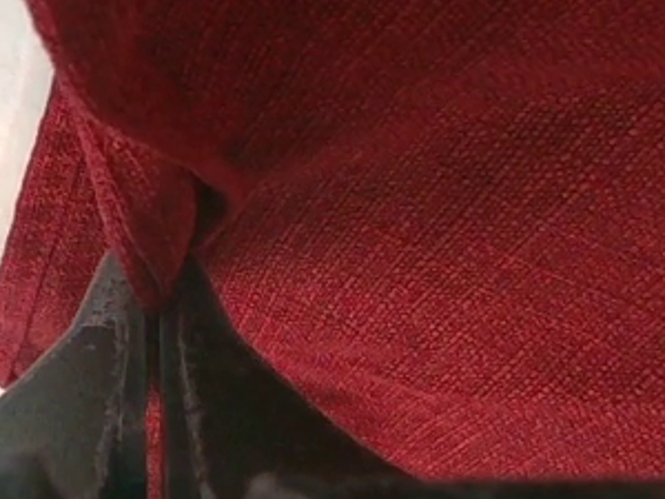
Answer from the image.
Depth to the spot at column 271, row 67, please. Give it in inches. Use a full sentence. Along the camera's viewing axis, the spot at column 271, row 67 is 5.3 inches out.
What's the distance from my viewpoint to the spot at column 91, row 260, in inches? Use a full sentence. Along the camera's viewing axis, the spot at column 91, row 260 is 7.4 inches out.
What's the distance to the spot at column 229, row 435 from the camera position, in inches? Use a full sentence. From where the picture was taken, the spot at column 229, row 435 is about 3.1 inches away.
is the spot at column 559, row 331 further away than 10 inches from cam No.
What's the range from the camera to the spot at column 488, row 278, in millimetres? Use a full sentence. Along the camera's viewing axis, the spot at column 488, row 278 is 149 millimetres out.
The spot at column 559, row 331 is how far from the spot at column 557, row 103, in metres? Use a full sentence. The actual distance between the spot at column 557, row 103 and the spot at column 559, row 331 is close to 0.039 metres.
